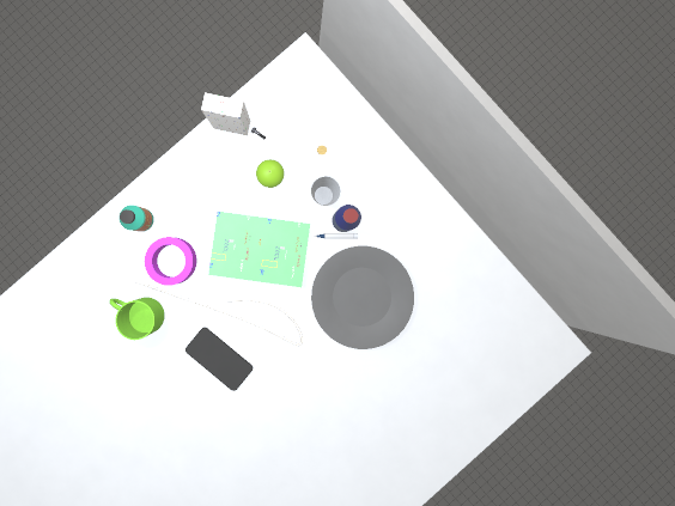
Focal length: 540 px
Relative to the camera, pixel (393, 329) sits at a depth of 1.3 metres.
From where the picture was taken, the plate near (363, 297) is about 1.3 metres away.
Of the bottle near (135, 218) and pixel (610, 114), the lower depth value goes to the bottle near (135, 218).
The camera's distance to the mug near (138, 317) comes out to 1.2 metres.
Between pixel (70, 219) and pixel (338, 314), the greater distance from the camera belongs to pixel (70, 219).
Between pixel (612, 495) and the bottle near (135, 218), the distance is 2.1 metres.
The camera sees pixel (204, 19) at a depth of 2.1 metres.
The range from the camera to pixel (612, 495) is 2.2 metres.
